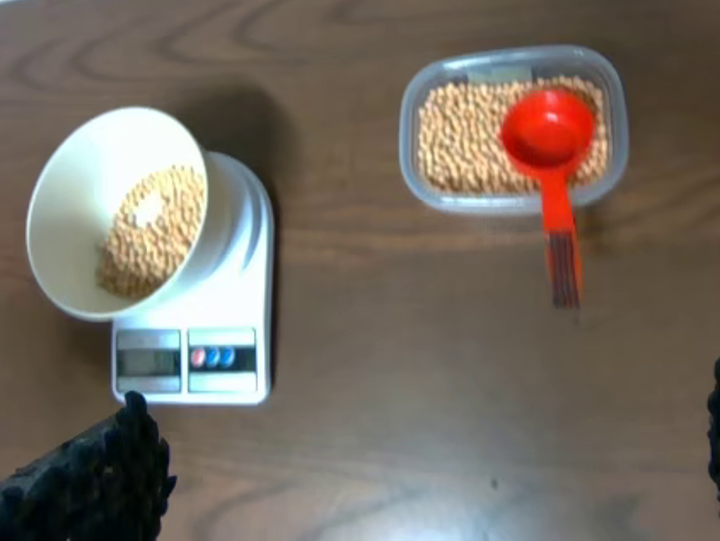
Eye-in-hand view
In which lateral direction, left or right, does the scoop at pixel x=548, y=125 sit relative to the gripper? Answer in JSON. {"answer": "right"}
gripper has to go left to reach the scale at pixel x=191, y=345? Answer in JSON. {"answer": true}
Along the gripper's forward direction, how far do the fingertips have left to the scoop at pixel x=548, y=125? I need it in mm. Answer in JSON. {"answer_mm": 331}
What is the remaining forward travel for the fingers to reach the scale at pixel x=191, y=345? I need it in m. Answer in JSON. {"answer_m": 0.318}
